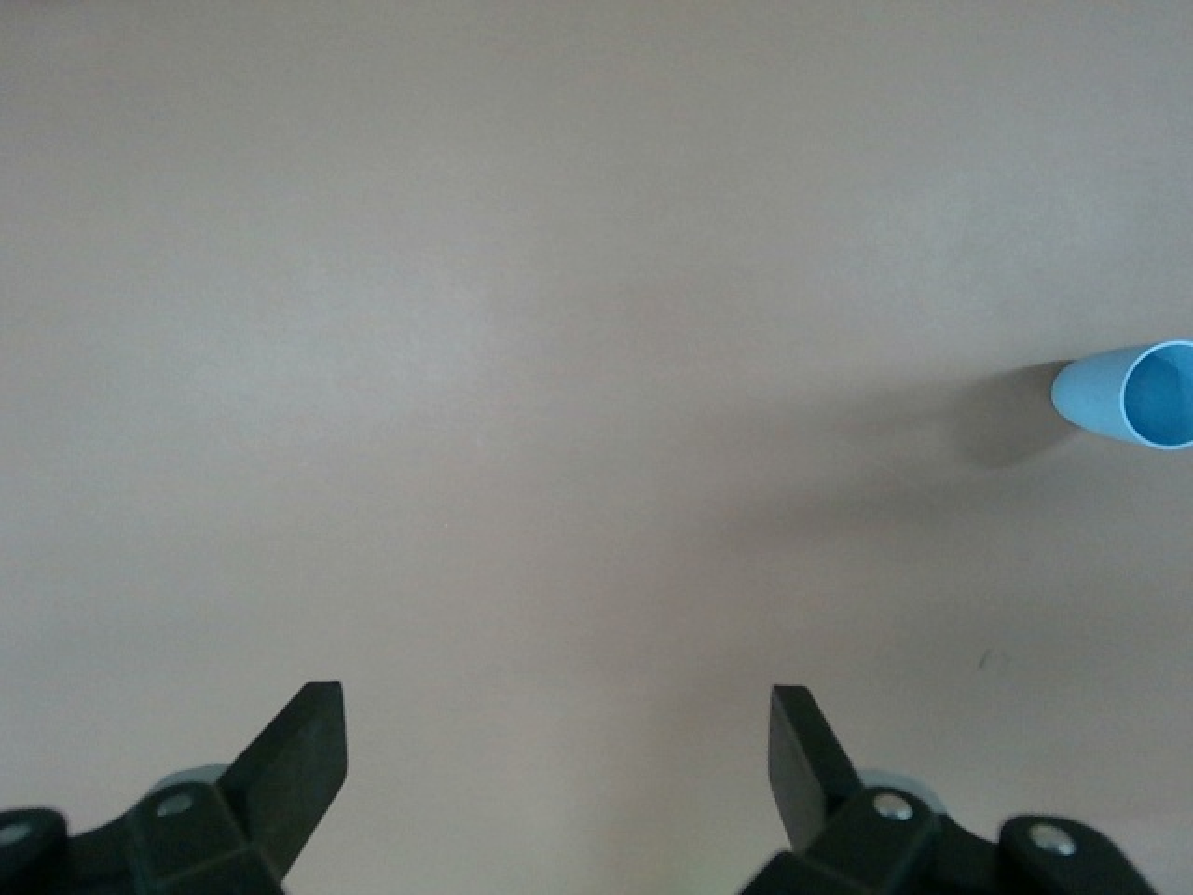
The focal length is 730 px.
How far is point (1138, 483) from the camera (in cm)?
62.1
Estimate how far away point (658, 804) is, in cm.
66.4
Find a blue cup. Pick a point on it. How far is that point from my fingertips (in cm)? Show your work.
Where the fingertips would meet: pixel (557, 728), depth ≈ 16.4 cm
Blue cup: pixel (1158, 399), depth ≈ 57.1 cm
Forward = object depth - fingertip depth = 57.1 - 16.4 = 40.7 cm
Right of the fingertips ≈ 45.4 cm
Down from the fingertips ≈ -10.7 cm
Straight-line distance = √(forward² + right² + down²) = √(40.7² + 45.4² + (-10.7)²) = 61.9 cm
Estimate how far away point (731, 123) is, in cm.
59.2
